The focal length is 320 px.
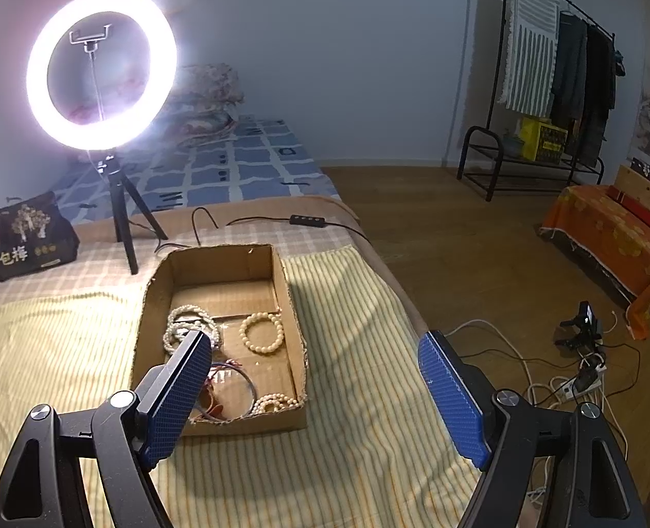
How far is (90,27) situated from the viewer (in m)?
0.262

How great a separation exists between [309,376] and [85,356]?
12.05 inches

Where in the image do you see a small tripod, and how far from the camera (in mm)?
(116, 194), 443 mm

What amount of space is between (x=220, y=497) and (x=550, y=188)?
2.639 metres

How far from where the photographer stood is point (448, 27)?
1.467 m

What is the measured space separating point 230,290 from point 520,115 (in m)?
2.187

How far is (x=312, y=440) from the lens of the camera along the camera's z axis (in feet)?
0.940

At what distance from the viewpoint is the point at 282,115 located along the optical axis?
1.627m

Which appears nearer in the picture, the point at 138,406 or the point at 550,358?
the point at 138,406

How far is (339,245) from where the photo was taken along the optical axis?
22.49 inches

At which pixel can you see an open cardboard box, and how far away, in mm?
[228, 284], 458 mm

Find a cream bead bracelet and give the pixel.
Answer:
(262, 331)

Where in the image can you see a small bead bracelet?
(276,403)

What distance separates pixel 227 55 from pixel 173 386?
1.751 m

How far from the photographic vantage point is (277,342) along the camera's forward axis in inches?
14.86

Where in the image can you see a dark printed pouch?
(25, 236)

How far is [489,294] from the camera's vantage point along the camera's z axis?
0.996 metres

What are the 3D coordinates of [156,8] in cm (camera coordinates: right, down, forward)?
(-23.7, -35.9, 29.0)

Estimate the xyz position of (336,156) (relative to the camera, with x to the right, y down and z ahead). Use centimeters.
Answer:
(7.5, -65.7, 186.9)

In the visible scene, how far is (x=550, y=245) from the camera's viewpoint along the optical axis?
128.4 centimetres

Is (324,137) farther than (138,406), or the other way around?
(324,137)

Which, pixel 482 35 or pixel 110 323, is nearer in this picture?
pixel 110 323
